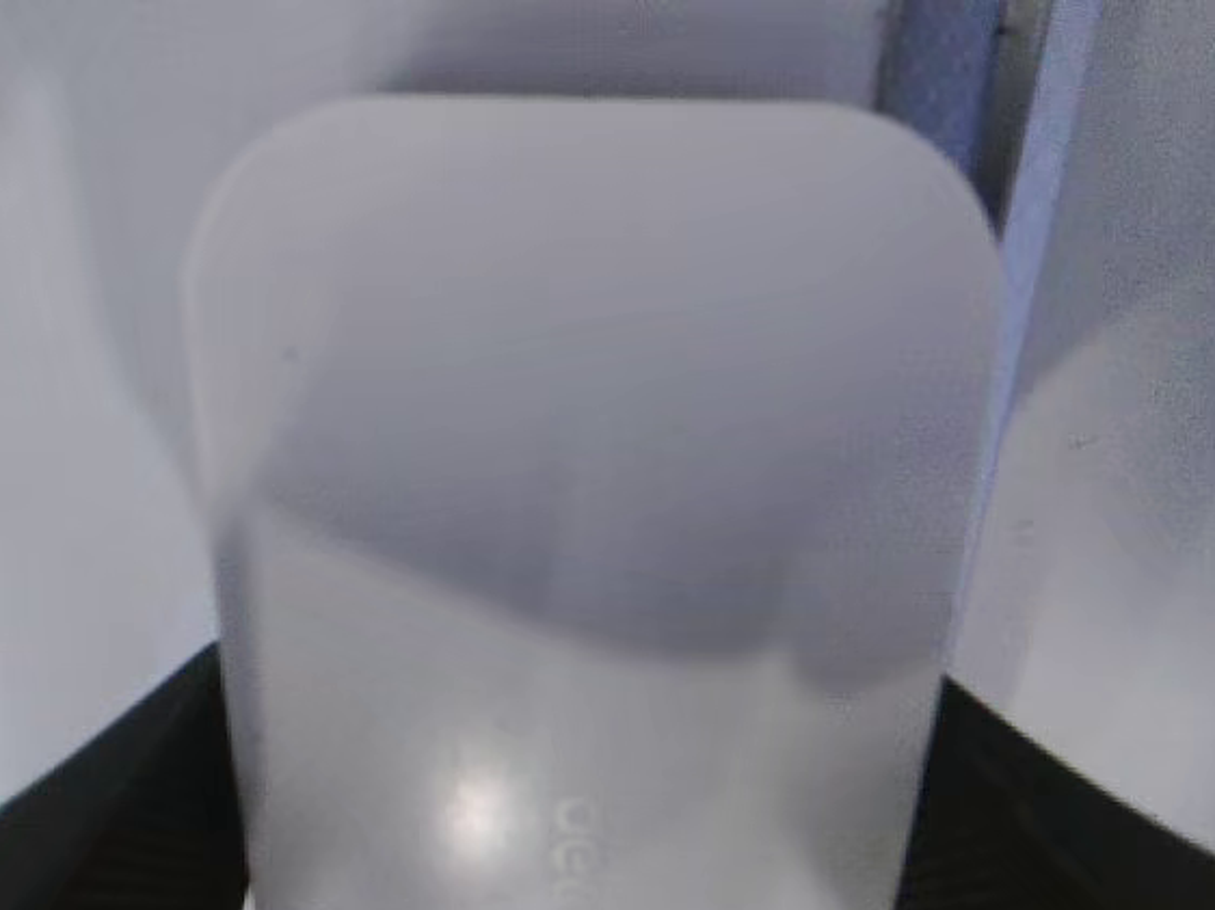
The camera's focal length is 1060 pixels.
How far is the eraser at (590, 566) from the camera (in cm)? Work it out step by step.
Physical span ≈ 6.4 cm
Edge pixels: (217, 566), (958, 566)
Apparent span = 958 − 217 = 741 px
Depth = focal length × physical span ÷ apparent span = 1060 × 6.4 ÷ 741 = 9.2 cm
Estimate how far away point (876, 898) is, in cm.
10.4
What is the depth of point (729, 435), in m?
0.088
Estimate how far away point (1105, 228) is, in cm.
11.7
